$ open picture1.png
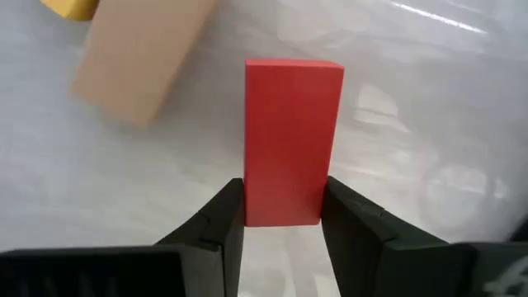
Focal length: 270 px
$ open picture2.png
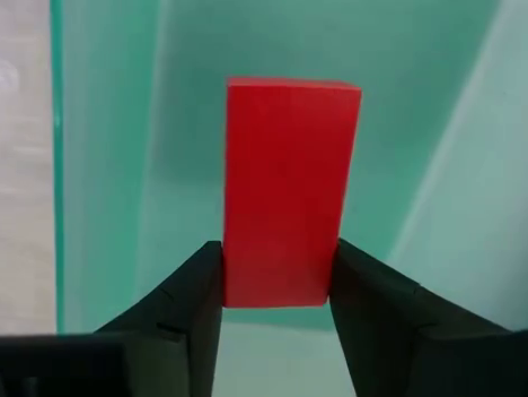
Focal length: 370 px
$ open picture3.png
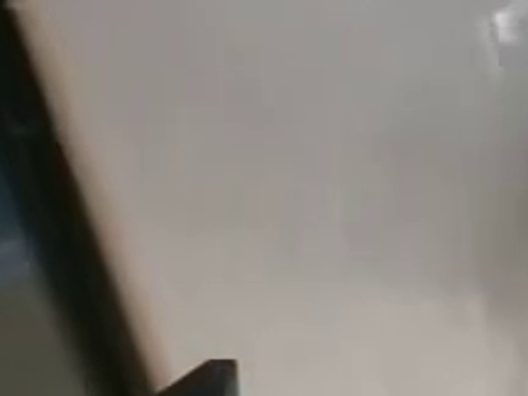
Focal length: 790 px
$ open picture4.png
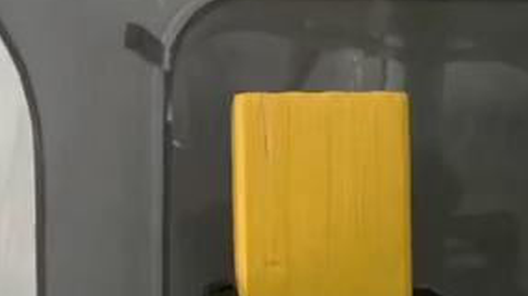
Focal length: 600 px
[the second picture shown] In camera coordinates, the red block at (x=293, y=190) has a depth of 89 mm.
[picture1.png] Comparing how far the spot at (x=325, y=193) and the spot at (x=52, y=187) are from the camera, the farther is the spot at (x=52, y=187).
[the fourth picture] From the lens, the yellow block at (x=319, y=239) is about 95 mm away.
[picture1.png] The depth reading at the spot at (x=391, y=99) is 131 mm.
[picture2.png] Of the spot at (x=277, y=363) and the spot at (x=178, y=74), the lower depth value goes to the spot at (x=178, y=74).
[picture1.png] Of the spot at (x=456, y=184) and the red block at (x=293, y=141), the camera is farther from the spot at (x=456, y=184).
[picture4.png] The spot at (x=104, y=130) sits 142 mm from the camera.
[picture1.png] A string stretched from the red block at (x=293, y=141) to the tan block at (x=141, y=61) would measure 67 mm.
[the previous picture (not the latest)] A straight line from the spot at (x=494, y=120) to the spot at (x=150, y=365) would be 103 mm long.
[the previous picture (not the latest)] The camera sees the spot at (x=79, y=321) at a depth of 204 mm.
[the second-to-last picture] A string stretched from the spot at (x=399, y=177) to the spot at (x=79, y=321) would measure 91 mm.
